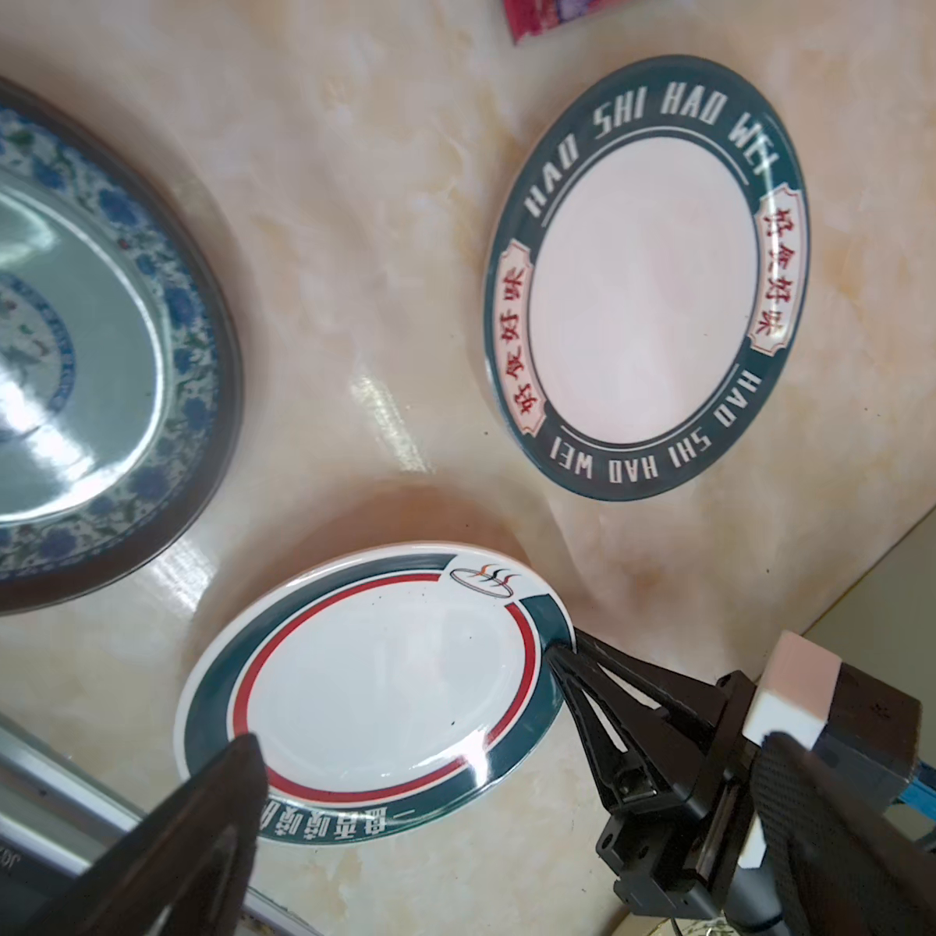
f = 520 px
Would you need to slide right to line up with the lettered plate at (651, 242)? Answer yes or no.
yes
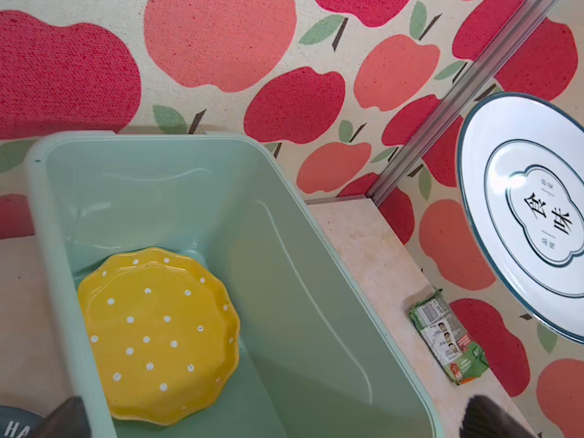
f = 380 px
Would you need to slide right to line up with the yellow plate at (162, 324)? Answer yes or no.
no
